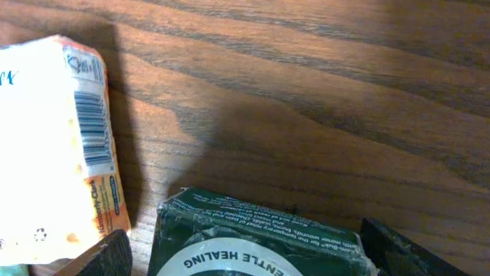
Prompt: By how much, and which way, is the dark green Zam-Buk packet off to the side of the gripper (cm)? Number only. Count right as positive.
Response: 0.2

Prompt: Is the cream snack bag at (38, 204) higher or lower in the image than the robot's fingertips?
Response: higher

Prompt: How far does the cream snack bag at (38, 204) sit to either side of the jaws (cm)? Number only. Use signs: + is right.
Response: -6.2

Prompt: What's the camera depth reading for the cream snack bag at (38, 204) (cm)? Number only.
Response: 9.0

